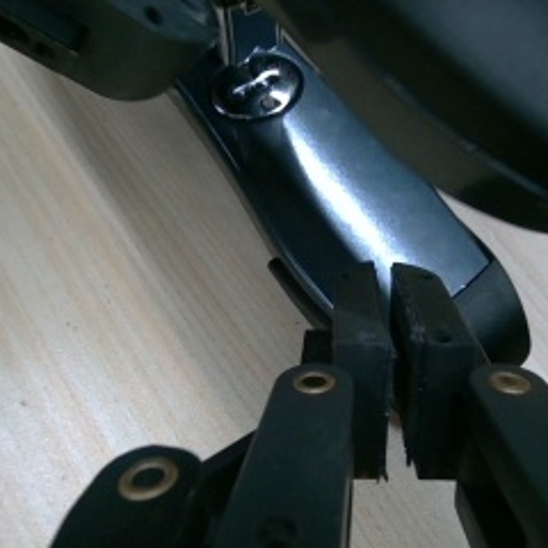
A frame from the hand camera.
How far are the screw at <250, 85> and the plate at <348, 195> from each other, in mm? 45 millimeters
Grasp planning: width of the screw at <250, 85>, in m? 0.025 meters
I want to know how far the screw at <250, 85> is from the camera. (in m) 0.144 meters
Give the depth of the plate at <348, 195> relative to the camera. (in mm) 134 millimeters
